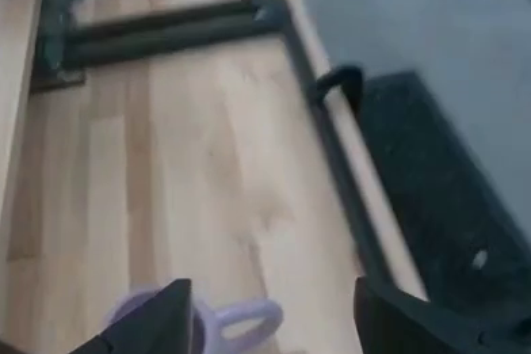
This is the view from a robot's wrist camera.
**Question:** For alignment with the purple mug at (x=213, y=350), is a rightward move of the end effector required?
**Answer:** no

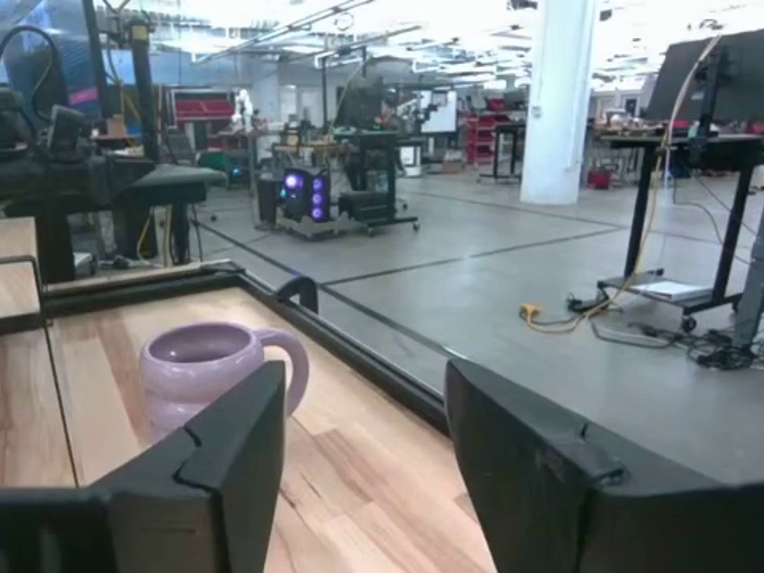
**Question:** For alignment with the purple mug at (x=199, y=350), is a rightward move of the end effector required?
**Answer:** no

